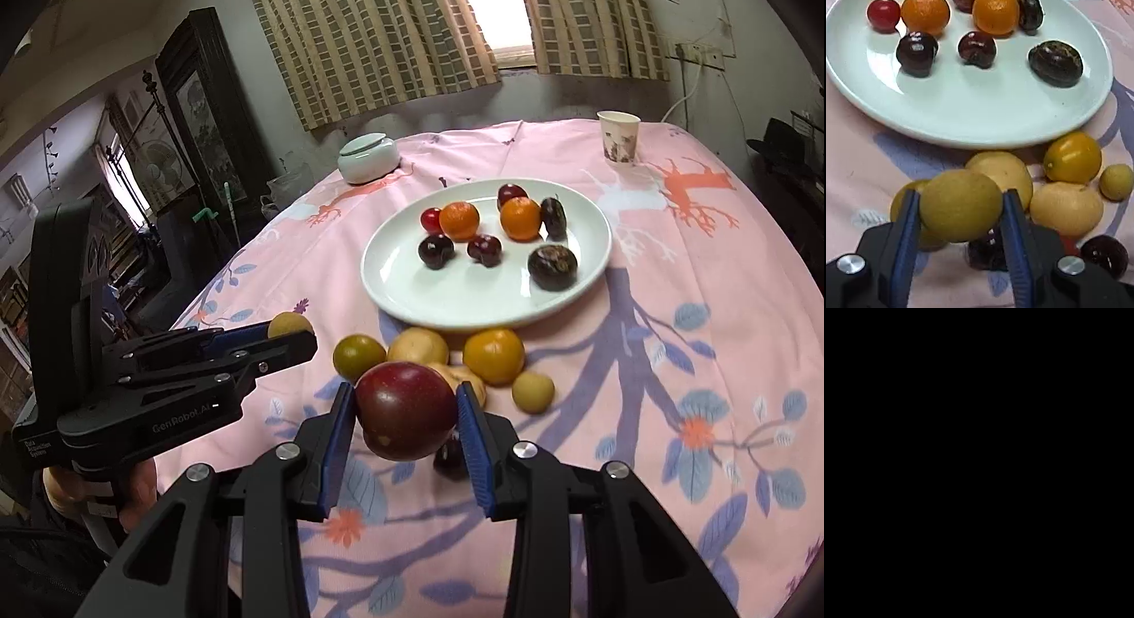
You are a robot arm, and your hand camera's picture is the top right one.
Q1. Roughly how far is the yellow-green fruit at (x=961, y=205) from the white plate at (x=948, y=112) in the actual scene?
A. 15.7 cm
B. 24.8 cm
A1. A

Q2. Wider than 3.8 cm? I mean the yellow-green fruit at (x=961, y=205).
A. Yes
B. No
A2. B

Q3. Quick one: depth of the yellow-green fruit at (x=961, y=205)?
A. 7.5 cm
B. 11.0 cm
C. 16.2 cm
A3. B

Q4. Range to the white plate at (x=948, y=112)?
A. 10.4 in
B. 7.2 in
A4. A

